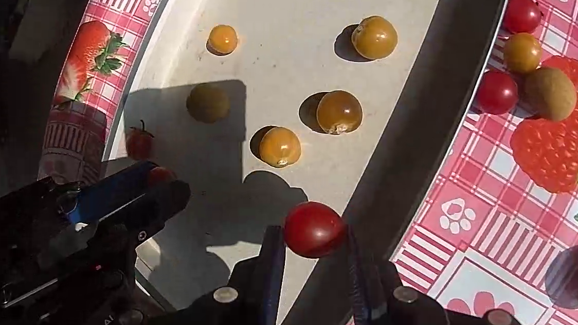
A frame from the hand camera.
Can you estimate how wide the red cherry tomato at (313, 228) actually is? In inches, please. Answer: 0.9 inches
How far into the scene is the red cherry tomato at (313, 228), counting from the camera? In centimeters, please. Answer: 11.4 centimeters
